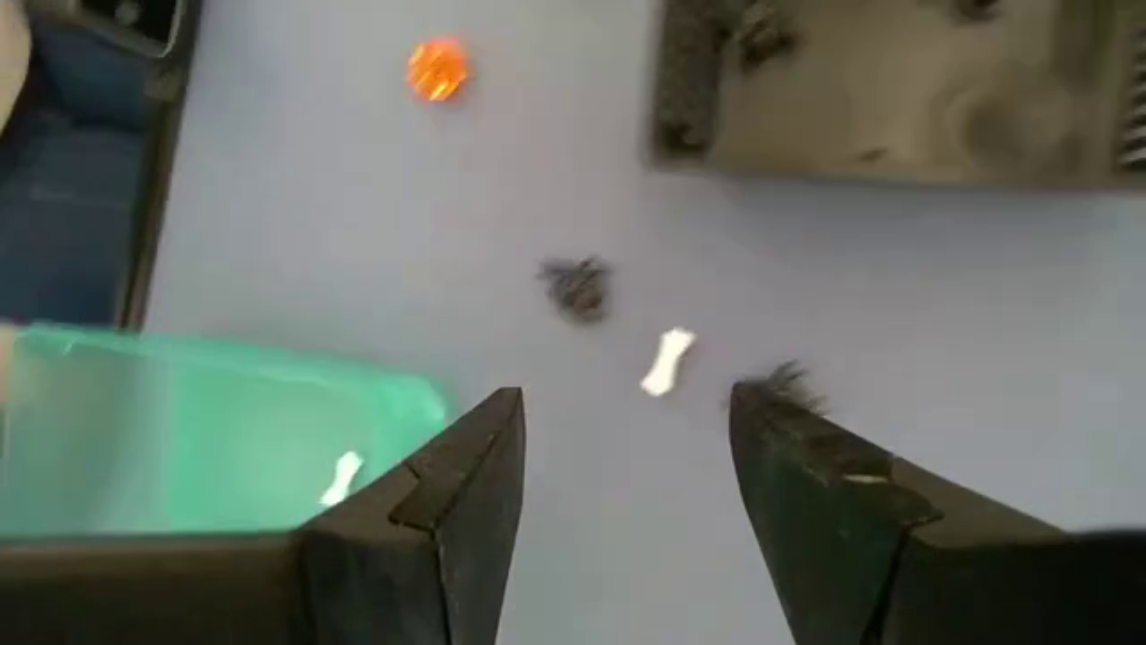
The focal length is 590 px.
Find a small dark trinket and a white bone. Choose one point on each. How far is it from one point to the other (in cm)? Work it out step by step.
Small dark trinket: pixel (575, 276), depth: about 23.9 cm
White bone: pixel (658, 384), depth: about 22.6 cm
Gap across the image: about 5.3 cm
Depth gap = 23.9 - 22.6 = 1.3 cm
Straight-line distance = sqrt(gap across the image^2 + depth gap^2) = sqrt(5.3^2 + 1.3^2) = 5.5 cm
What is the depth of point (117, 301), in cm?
31.7
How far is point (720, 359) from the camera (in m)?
0.22
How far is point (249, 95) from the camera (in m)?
0.30
